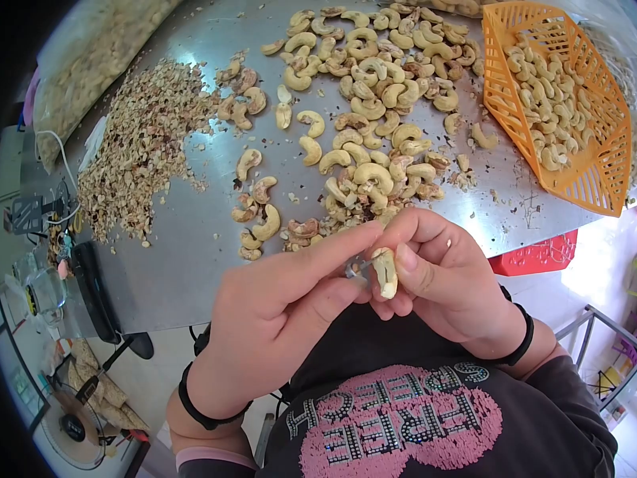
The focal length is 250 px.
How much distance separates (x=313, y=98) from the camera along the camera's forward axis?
18.5 cm

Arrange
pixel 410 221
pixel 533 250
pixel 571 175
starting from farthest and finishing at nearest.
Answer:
pixel 533 250 > pixel 571 175 > pixel 410 221

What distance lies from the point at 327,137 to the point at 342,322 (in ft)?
0.62

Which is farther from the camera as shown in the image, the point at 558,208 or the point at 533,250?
the point at 533,250

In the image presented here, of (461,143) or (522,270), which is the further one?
(522,270)

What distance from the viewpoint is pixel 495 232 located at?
0.621 feet

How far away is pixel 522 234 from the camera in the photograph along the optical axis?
0.610ft

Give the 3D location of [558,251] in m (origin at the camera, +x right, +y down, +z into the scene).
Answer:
(0.555, 0.018, 0.366)

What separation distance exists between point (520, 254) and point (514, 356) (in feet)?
1.19

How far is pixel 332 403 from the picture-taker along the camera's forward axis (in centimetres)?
17.9

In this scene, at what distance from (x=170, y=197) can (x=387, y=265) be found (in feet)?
0.72

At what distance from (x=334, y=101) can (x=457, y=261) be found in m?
0.16

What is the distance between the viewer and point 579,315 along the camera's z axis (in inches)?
30.42

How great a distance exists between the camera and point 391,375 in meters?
0.20

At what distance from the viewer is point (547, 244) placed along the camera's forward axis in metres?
0.37

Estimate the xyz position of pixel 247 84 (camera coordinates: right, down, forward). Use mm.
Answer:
(-68, -135, 179)

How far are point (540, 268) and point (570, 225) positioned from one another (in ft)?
1.05

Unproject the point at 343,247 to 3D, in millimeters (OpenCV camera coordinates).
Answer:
(12, 4, 114)

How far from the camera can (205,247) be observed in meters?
0.22

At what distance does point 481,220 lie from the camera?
18.8 cm

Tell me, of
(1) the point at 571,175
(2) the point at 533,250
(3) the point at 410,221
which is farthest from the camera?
(2) the point at 533,250

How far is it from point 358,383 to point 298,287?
0.500 ft
